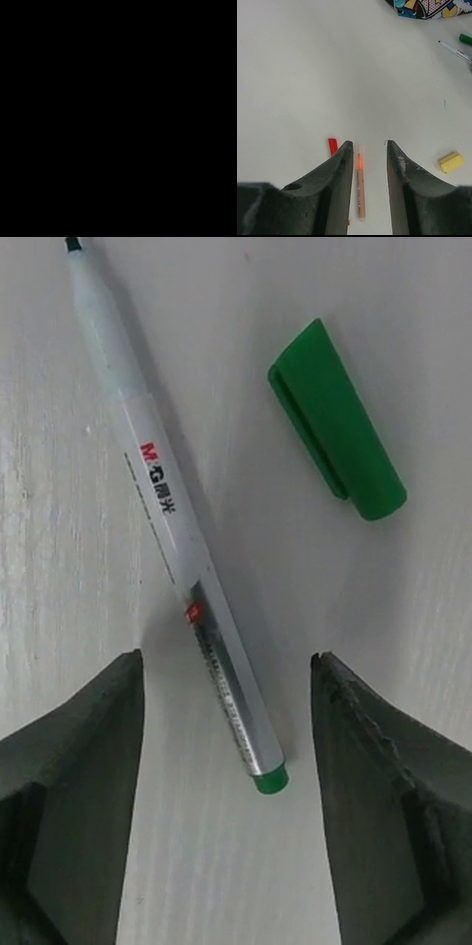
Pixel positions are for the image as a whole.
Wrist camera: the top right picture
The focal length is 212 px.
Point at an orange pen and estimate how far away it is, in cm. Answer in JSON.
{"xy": [360, 191], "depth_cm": 34.4}
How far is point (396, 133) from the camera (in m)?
0.376
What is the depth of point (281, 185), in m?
0.337
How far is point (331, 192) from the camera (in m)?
0.068
